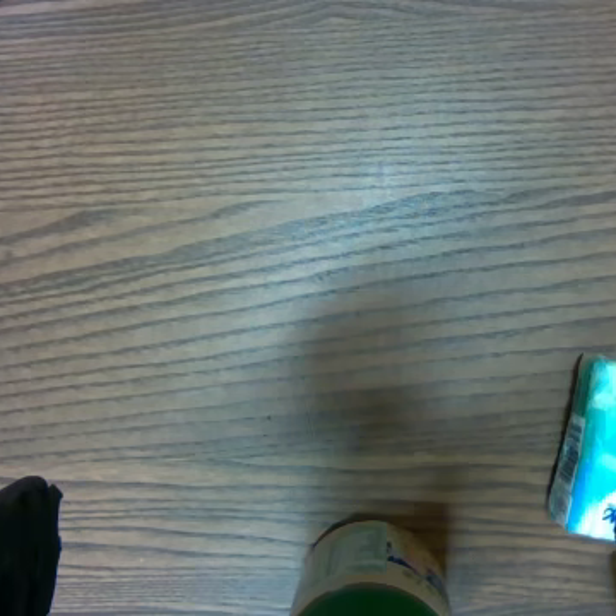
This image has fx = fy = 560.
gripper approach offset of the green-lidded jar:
70 mm.
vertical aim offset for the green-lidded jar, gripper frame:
Down 100 mm.
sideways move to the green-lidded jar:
Right 6 mm.
